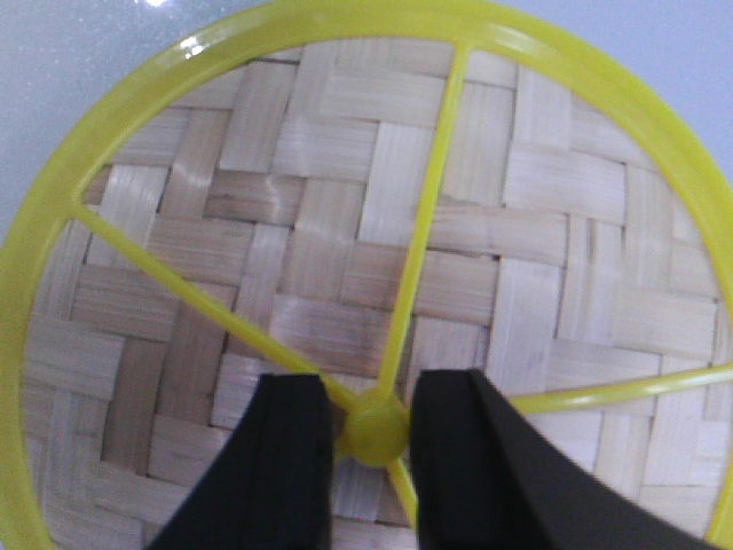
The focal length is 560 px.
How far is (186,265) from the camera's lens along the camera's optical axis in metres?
0.14

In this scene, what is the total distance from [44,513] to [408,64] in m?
0.15

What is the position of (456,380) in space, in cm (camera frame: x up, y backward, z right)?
(-2.3, -11.1, 1.8)

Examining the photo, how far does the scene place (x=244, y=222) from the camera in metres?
0.14

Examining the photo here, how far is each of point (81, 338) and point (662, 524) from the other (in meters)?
0.14

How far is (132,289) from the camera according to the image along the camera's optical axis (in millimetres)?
145

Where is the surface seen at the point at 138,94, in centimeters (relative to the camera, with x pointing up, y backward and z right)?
(4.5, -15.3, -6.0)

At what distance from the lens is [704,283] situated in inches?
5.98

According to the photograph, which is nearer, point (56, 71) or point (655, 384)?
point (655, 384)

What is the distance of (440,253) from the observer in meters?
0.14

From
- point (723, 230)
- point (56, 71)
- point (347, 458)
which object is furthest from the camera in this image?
point (56, 71)

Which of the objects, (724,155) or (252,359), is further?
(724,155)

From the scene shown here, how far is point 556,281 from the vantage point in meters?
0.14

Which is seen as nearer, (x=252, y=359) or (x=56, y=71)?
(x=252, y=359)

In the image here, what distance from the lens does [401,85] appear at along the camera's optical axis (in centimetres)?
14.8

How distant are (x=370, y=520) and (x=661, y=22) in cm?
16.8

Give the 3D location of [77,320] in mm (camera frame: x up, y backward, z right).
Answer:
(-15, -148, -74)

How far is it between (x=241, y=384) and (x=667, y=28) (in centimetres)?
16.5

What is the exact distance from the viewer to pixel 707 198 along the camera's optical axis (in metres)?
0.15

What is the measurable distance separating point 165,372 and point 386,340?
5.6 centimetres

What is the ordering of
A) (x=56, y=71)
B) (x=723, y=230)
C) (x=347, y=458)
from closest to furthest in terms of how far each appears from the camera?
(x=347, y=458)
(x=723, y=230)
(x=56, y=71)

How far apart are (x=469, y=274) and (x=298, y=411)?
0.194 feet

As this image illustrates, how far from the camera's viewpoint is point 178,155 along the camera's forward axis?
5.84 inches
